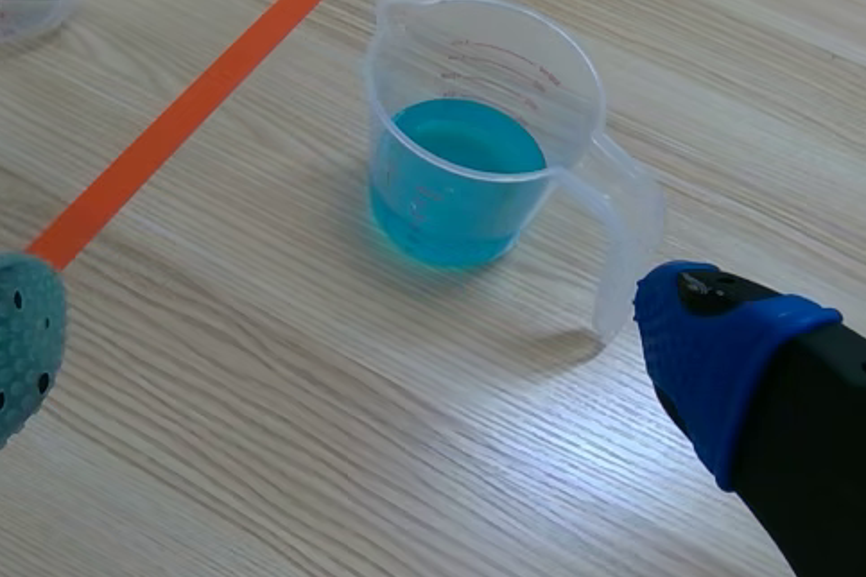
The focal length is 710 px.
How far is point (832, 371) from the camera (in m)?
0.07
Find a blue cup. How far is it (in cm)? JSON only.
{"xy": [486, 131], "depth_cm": 33.1}
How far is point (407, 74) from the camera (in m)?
0.30
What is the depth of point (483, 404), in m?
0.29
